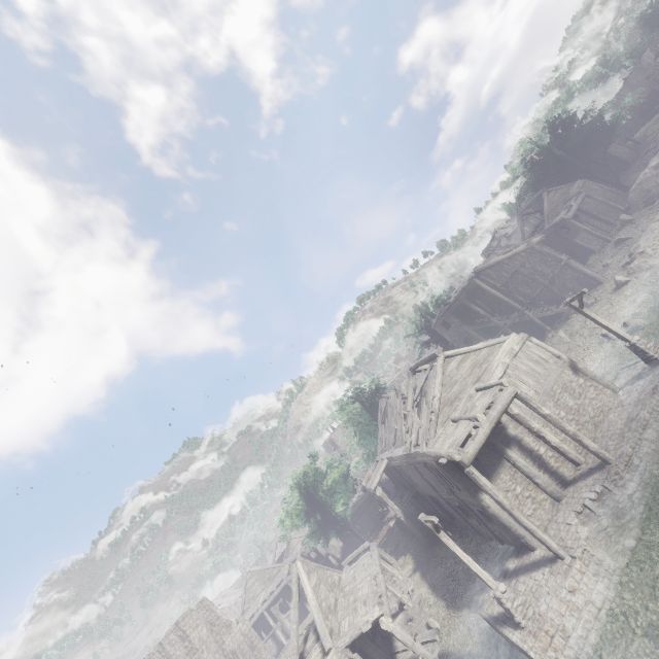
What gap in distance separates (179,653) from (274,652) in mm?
16642

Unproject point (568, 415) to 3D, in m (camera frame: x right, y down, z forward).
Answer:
(12.71, 4.57, 17.50)

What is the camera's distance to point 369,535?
4019 cm

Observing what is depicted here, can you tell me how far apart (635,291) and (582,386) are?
1220cm

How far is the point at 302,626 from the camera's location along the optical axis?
2183cm

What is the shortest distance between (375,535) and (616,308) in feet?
107

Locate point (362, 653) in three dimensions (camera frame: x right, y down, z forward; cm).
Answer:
(157, 1518, 1545)

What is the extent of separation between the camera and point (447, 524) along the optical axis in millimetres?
23391

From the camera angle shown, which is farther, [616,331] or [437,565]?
[437,565]

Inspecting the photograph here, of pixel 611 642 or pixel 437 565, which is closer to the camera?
pixel 611 642

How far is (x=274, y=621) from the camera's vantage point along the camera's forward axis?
127 feet

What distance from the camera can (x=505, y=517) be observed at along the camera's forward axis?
1503 centimetres

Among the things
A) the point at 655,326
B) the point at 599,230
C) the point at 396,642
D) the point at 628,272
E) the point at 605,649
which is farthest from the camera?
the point at 599,230

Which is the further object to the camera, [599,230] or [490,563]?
[599,230]

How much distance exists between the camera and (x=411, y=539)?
2583cm

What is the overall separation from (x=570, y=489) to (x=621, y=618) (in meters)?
5.21

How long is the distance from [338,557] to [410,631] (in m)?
35.1

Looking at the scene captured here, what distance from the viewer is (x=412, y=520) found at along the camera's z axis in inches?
1167

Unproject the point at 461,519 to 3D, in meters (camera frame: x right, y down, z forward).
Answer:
(7.87, 11.30, 19.59)

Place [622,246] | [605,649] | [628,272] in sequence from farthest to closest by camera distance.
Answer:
[622,246] > [628,272] > [605,649]

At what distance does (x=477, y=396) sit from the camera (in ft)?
57.0

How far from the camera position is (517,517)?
13.4 meters

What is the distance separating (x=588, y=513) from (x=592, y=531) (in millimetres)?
681
